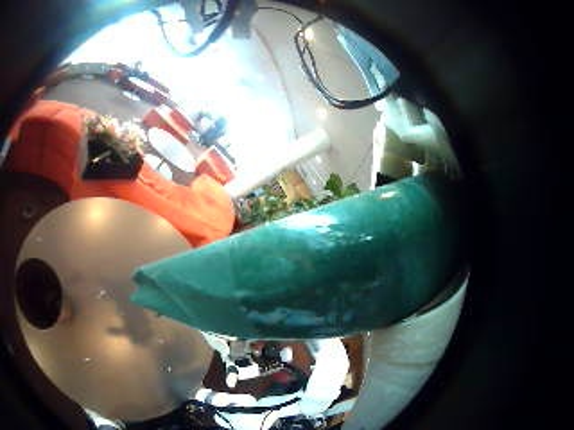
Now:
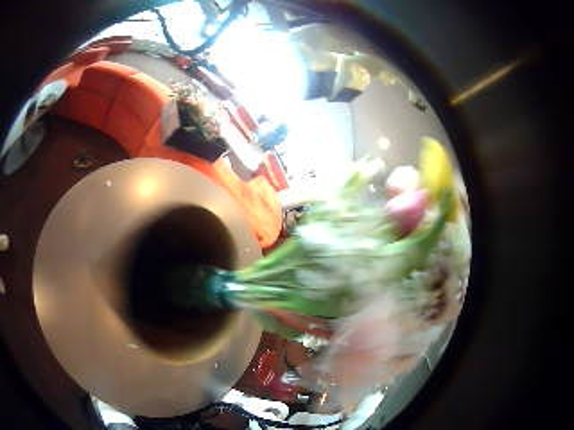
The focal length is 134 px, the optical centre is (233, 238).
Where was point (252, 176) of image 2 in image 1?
[193, 177]
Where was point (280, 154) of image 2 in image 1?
[225, 147]
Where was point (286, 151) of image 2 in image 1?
[229, 143]
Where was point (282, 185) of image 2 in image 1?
[228, 177]
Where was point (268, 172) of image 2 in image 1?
[210, 169]
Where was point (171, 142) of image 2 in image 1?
[88, 175]
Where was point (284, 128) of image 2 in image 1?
[223, 120]
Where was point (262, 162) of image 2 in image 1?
[203, 160]
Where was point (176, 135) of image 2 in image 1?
[89, 168]
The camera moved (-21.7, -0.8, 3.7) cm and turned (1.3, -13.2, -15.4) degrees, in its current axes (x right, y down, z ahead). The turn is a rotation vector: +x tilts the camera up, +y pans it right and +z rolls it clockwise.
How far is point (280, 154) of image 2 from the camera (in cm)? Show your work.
Same point in image 1: (225, 147)
Lens distortion: too large to triangulate
Estimated depth ~ 444.3 cm
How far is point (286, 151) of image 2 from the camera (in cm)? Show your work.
Same point in image 1: (229, 143)
Lens distortion: too large to triangulate
Estimated depth ~ 427.0 cm
